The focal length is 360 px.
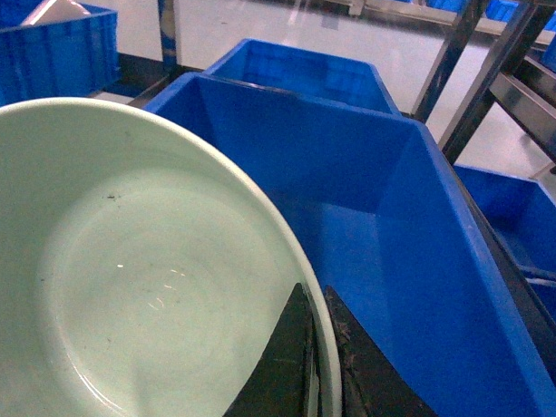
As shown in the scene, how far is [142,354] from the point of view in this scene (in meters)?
0.12

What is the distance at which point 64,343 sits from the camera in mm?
123

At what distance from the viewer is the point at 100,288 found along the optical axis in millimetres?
122

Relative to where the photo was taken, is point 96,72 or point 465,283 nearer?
point 465,283

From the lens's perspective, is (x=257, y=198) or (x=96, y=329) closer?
(x=257, y=198)

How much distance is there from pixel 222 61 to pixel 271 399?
0.73 metres

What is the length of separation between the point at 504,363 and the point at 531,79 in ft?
2.36

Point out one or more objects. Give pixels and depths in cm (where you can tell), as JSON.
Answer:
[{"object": "pale green bowl", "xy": [120, 278], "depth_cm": 12.1}, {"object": "large deep blue crate", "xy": [418, 261]}]

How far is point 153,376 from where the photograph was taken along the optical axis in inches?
4.68

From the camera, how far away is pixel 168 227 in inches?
4.52

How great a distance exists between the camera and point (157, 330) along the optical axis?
120 millimetres

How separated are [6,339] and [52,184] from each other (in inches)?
2.11

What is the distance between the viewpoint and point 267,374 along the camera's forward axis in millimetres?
67

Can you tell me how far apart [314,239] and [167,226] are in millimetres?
442

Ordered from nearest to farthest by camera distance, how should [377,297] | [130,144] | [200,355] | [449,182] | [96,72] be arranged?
[130,144], [200,355], [449,182], [377,297], [96,72]

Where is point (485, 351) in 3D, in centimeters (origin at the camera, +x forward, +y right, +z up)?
(25.1, 14.5, -10.0)

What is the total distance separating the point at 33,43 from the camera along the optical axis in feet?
2.10

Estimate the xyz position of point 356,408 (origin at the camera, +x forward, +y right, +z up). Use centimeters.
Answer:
(6.4, 1.4, -3.6)
